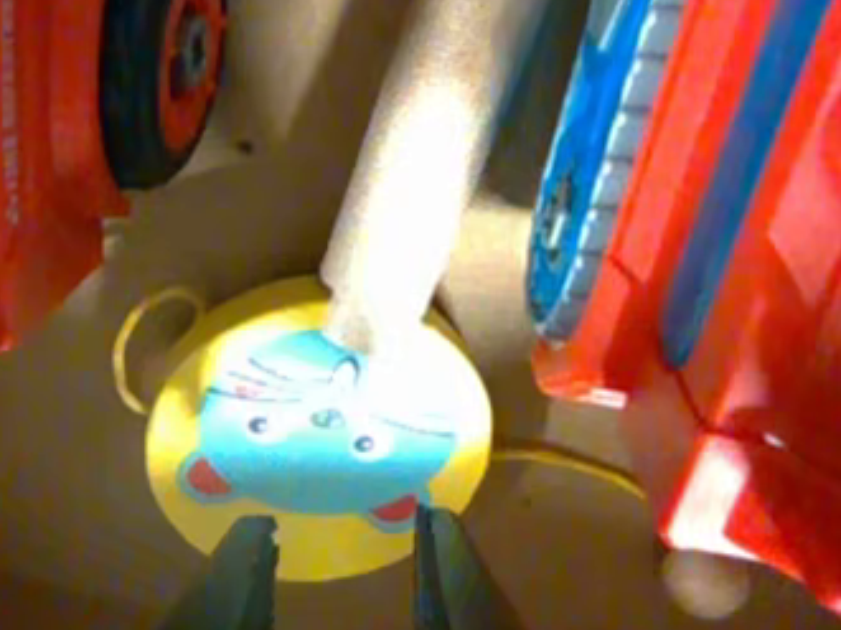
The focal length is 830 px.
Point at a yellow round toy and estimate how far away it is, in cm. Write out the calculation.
Location: (303, 435)
Endpoints: (162, 388), (479, 481)
Span in pixels = √((479 − 162)² + (481 − 388)²) = 330 px
Real span ≈ 4.8 cm
Depth = focal length × real span ÷ span in pixels = 830 × 4.8 ÷ 330 = 12.1 cm
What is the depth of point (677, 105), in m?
0.072
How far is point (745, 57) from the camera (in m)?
0.067
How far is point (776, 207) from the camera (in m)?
0.059
